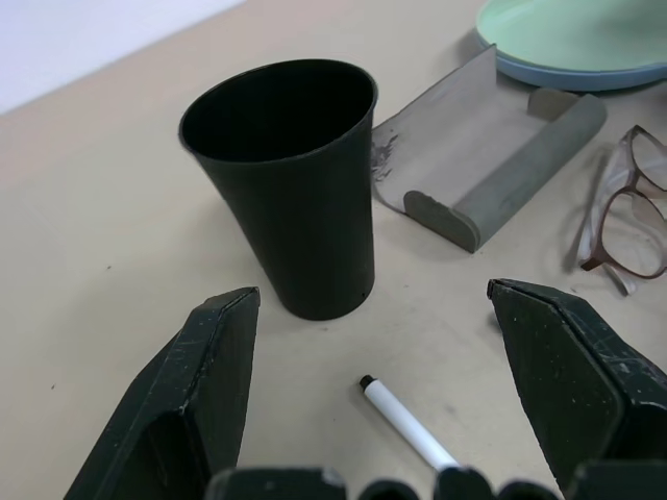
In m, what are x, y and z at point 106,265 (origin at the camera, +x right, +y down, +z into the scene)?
(-0.139, 0.008, 0.250)

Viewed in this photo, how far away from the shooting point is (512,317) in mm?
94

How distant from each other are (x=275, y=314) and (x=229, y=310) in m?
0.130

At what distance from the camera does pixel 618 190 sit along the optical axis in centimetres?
20.7

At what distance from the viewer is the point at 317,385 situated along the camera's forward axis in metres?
0.177

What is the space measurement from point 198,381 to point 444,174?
0.228 meters

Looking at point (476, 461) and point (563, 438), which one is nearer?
point (563, 438)

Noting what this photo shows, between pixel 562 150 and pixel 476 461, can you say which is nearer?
pixel 476 461

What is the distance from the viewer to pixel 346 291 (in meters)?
0.190

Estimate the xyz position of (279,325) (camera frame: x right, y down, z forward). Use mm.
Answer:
(-27, 36, 203)

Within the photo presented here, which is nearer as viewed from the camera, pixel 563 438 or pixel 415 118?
pixel 563 438

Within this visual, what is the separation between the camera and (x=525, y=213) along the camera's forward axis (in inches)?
9.08

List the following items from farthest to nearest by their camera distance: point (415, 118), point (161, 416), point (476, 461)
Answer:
point (415, 118) > point (476, 461) > point (161, 416)

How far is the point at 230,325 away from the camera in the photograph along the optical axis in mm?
78

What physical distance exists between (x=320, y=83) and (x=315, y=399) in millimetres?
135

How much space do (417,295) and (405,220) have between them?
0.055 m

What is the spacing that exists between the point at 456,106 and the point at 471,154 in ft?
0.123

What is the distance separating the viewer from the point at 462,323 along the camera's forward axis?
18.9cm

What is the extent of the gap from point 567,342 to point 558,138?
0.665 ft

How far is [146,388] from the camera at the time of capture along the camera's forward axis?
6.2 cm

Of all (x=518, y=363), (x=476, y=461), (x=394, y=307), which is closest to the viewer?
(x=518, y=363)

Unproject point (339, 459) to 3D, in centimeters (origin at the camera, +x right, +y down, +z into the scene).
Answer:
(0.2, 7.9, 15.6)

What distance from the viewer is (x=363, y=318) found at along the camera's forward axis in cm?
19.9
